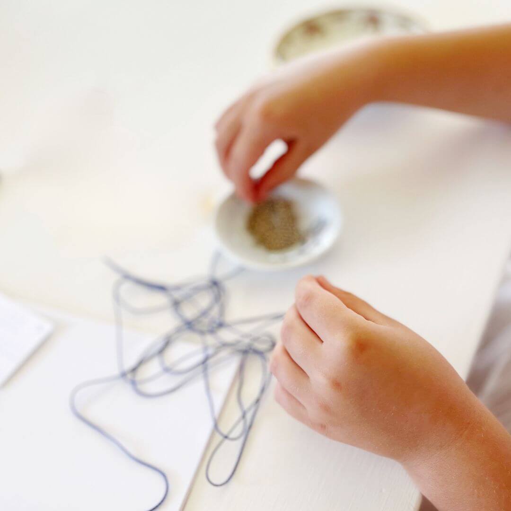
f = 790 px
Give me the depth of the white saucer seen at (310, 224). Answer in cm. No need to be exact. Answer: 53 cm
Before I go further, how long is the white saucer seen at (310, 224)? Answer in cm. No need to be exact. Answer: 8 cm
